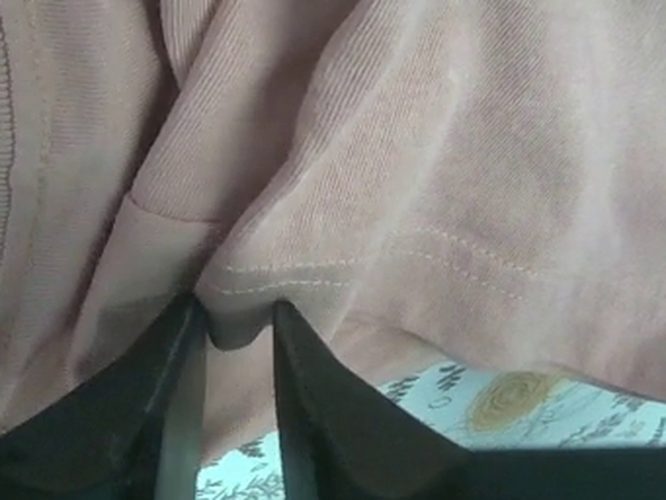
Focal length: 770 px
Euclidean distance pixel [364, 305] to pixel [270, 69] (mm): 67
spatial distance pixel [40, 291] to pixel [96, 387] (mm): 44
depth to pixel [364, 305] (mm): 170
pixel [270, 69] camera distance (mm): 119
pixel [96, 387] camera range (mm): 95
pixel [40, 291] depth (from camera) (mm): 132
